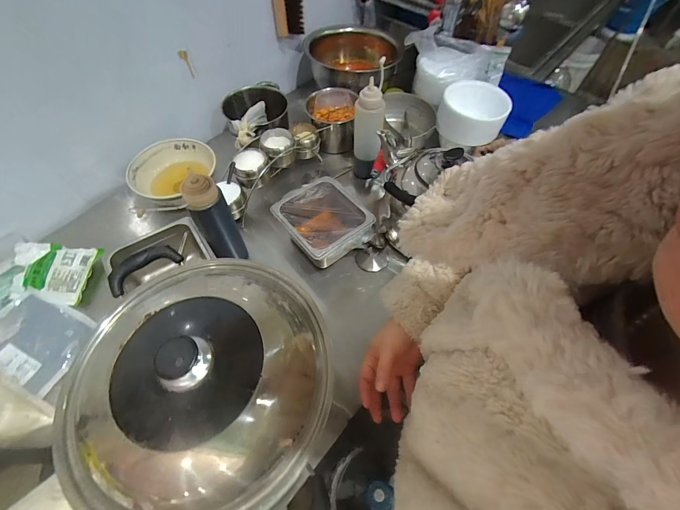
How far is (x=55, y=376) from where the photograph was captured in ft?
1.824

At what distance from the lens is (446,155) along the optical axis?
582 mm

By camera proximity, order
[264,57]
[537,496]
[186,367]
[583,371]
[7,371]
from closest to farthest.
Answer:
1. [583,371]
2. [537,496]
3. [186,367]
4. [7,371]
5. [264,57]

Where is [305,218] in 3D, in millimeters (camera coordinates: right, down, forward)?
(-73, -76, 643)

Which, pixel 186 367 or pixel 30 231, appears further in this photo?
pixel 30 231

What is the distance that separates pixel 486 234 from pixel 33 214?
969mm

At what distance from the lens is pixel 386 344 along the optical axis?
396 mm

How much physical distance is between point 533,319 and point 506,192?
0.110m

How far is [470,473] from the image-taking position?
0.597ft

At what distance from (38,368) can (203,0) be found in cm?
91.2

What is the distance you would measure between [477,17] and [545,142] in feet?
3.310

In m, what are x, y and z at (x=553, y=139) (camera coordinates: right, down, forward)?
(0.121, -0.065, 0.174)

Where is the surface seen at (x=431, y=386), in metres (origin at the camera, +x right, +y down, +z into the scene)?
(0.083, 0.120, 0.278)

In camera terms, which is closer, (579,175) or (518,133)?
(579,175)

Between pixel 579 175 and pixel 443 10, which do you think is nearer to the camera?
pixel 579 175

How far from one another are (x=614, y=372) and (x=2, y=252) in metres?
1.034

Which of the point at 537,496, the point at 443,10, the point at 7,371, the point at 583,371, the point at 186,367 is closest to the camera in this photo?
the point at 583,371

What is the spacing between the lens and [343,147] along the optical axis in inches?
34.92

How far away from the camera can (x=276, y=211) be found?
0.654 metres

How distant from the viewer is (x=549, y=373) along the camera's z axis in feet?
0.339

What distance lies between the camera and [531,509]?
14.5 cm

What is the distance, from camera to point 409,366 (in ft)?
1.429

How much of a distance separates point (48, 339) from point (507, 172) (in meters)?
0.804
